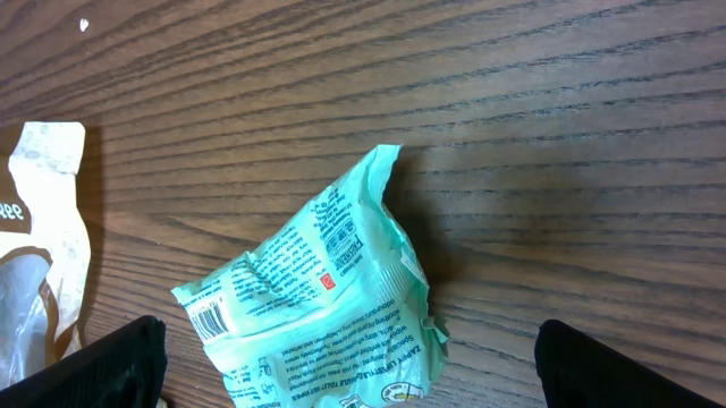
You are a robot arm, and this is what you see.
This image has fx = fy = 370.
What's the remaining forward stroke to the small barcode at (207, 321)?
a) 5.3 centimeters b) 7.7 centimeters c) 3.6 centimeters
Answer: c) 3.6 centimeters
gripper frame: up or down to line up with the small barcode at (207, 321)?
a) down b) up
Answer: a) down
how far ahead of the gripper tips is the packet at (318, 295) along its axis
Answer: 2.5 centimeters
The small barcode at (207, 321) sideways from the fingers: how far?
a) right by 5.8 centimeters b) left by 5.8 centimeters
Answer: b) left by 5.8 centimeters
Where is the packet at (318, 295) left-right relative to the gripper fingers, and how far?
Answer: left by 1.4 centimeters
